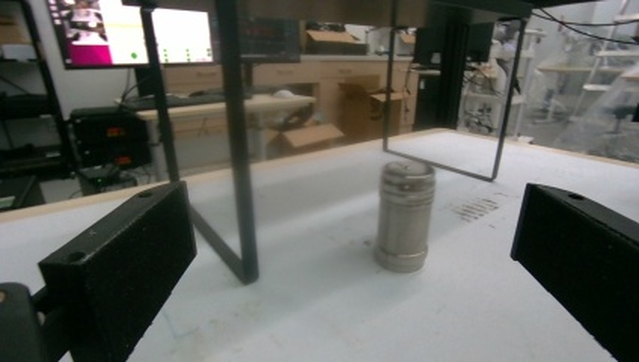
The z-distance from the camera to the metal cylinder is 23.0 centimetres.
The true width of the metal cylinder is 3.6 centimetres.
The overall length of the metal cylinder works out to 8.5 centimetres.
